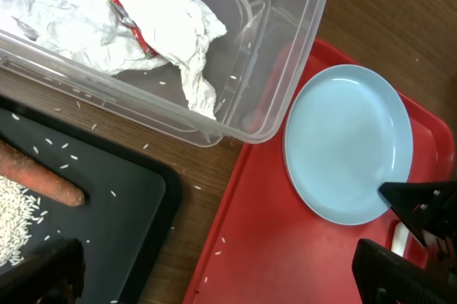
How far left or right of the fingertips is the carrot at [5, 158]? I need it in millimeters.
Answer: Roughly 163 mm to the left for the carrot at [5, 158].
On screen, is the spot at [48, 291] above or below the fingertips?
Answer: In the picture, the spot at [48, 291] is below the fingertips.
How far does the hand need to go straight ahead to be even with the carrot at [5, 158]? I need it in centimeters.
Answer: It's 11.5 cm.
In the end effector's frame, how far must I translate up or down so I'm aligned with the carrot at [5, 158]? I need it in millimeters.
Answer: The up/down move of the end effector in its own frame that lines it up with the carrot at [5, 158] is 22 mm down.
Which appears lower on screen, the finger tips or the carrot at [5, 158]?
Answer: The finger tips are lower in the photo.
